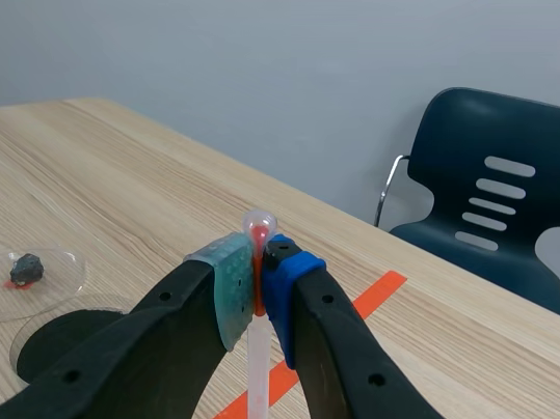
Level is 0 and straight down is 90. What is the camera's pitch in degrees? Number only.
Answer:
29
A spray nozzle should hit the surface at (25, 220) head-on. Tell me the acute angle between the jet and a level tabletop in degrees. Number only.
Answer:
90
